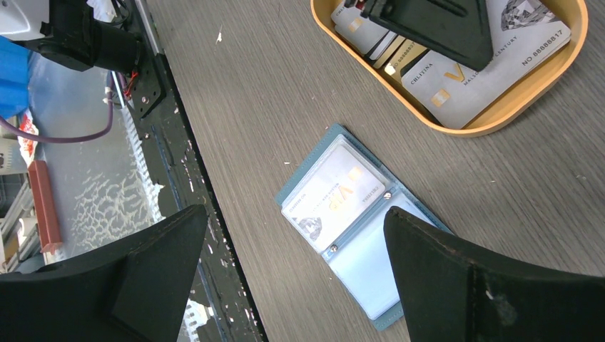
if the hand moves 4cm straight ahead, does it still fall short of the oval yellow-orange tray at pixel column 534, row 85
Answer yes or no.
yes
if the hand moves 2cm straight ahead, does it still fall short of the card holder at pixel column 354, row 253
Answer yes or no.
yes
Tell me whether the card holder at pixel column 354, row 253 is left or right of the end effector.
For the card holder at pixel column 354, row 253, it's right.
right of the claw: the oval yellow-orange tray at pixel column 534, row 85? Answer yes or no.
yes
